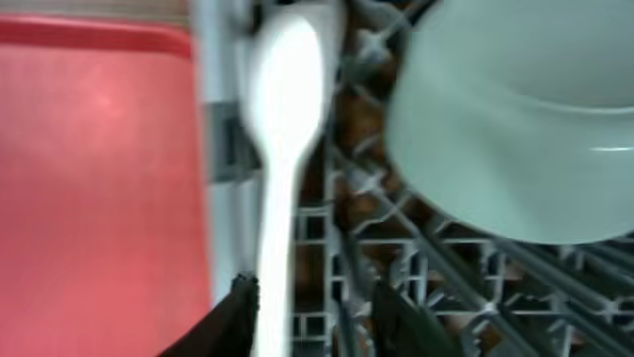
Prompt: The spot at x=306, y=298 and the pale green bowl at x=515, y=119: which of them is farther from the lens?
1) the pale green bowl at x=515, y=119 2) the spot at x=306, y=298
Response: 2

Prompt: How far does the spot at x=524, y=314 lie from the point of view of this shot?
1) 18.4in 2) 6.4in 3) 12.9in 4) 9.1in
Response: 4

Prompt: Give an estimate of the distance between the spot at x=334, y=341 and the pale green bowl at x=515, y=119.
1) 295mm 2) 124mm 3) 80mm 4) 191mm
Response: 4

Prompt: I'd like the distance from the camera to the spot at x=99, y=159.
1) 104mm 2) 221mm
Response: 2

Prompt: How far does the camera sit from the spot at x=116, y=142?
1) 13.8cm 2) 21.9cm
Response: 2

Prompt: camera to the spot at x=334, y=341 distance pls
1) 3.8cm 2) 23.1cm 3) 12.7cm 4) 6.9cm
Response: 2

